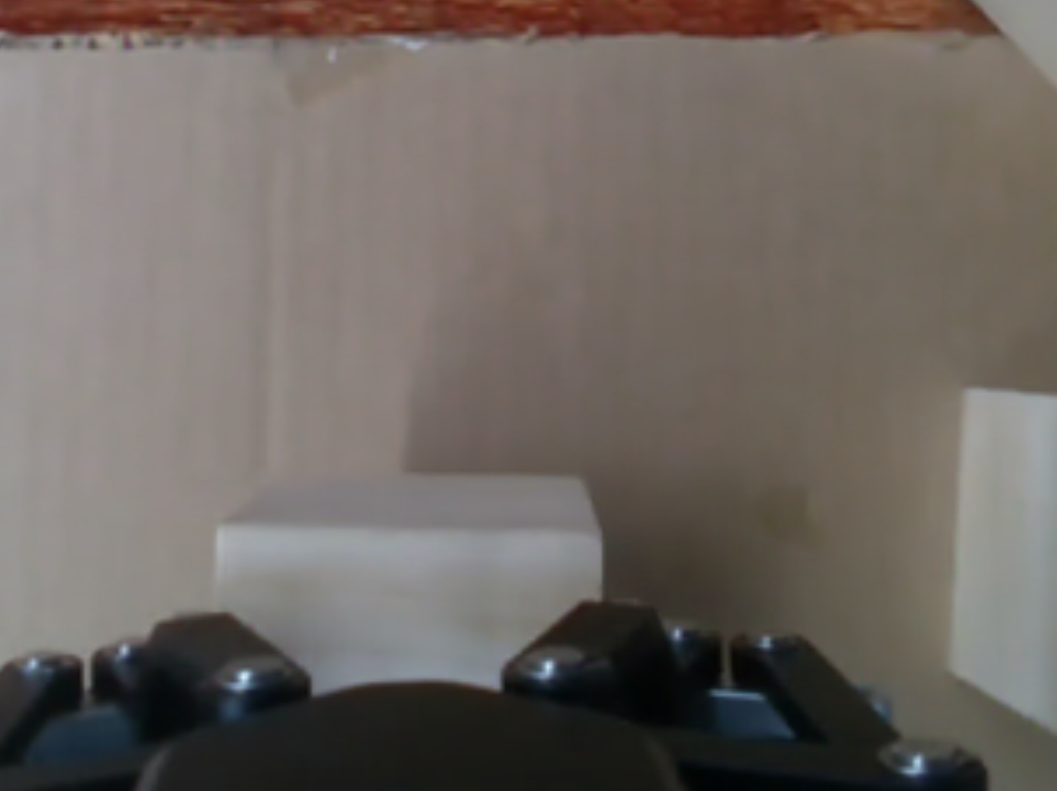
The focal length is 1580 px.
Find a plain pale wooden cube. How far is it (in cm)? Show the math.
Position in the image: (404, 575)
Endpoints: (218, 586), (599, 577)
Span in the image = sqrt((599 - 218)^2 + (586 - 577)^2) = 381 px
True span ≈ 5.9 cm
Distance = focal length * true span / span in the image = 1580 * 5.9 / 381 = 24.5 cm
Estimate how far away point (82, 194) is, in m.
0.344
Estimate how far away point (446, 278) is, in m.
0.345
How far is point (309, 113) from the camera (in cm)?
34.8
